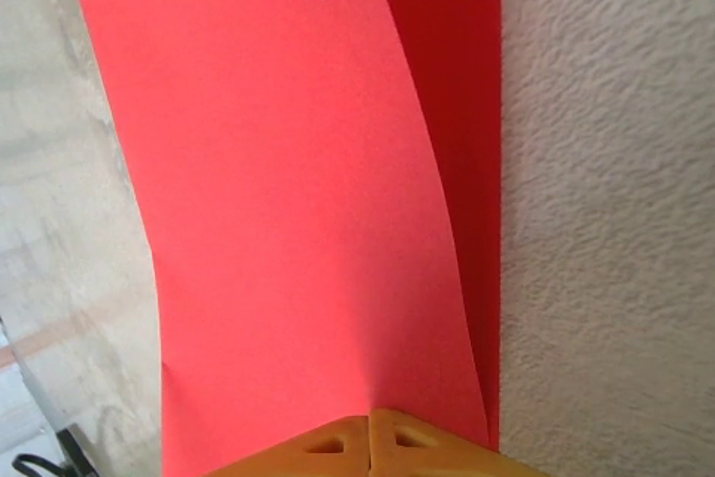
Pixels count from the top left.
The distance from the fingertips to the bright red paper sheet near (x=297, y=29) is 6.3 centimeters.
